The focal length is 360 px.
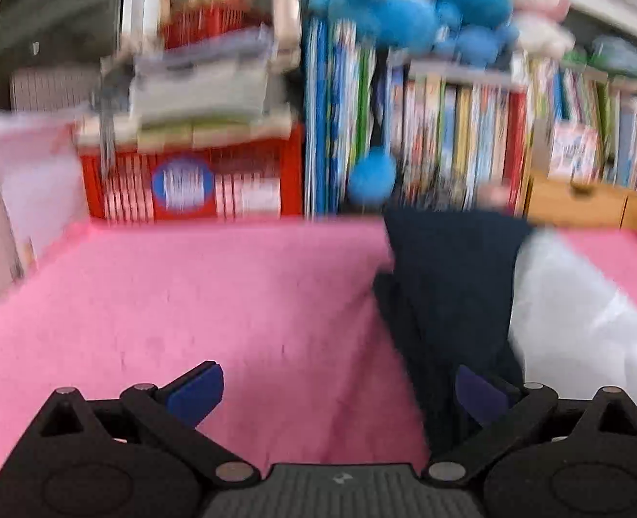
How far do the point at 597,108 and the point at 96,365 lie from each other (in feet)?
2.754

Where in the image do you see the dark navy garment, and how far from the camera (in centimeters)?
(450,294), 20.3 centimeters

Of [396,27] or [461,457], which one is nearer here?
[461,457]

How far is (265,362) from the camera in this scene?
0.241 metres

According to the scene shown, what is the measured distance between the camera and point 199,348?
25.4cm

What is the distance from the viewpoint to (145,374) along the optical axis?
0.225 meters

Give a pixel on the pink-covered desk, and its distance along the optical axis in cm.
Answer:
(174, 303), 31.1 cm

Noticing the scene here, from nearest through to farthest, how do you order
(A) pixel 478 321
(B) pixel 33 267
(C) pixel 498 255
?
(A) pixel 478 321 < (C) pixel 498 255 < (B) pixel 33 267

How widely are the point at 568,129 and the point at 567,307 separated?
46.1 centimetres

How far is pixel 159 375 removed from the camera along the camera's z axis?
22.4cm

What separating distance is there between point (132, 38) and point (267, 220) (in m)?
0.439

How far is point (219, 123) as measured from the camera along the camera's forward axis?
0.414m

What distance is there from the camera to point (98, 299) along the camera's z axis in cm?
31.7

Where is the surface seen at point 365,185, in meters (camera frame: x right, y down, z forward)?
(0.065, -0.103, 0.496)

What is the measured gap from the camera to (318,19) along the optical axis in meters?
0.515

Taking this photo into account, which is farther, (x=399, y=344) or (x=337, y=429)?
(x=399, y=344)

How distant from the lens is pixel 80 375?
216 mm

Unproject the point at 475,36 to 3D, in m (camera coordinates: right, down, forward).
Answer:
(0.245, -0.365, 0.463)
